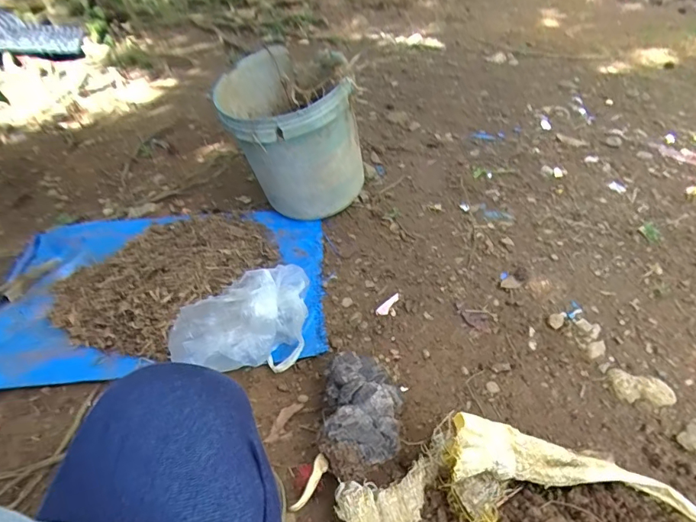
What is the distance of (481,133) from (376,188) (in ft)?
1.516

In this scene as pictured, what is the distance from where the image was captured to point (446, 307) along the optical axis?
3.012 feet

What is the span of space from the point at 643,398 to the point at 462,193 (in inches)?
25.51

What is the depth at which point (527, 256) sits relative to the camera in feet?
3.316

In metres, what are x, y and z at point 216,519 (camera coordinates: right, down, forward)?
(-0.086, 0.169, 0.294)

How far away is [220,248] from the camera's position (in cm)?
100.5

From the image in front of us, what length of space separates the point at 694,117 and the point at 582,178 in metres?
0.690

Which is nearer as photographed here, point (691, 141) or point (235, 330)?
point (235, 330)

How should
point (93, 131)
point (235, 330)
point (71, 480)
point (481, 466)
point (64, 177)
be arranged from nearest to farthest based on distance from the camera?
point (71, 480) < point (481, 466) < point (235, 330) < point (64, 177) < point (93, 131)

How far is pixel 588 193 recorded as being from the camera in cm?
119.0

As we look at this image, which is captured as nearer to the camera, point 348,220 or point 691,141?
point 348,220

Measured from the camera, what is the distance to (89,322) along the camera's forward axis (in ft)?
2.928

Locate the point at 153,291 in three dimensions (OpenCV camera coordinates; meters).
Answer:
(-0.382, 0.061, 0.881)

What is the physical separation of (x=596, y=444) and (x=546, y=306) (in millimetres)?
283

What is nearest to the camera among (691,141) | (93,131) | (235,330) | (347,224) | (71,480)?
(71,480)

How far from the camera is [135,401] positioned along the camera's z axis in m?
0.300

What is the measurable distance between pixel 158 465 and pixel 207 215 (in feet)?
3.111

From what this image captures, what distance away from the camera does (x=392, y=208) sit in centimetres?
115.6

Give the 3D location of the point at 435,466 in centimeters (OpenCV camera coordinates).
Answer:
(12.6, 29.7, 65.0)

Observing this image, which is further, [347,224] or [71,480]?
[347,224]

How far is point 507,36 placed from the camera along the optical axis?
232.5 centimetres

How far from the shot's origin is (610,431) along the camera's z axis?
69.9cm

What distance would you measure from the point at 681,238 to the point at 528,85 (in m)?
0.917
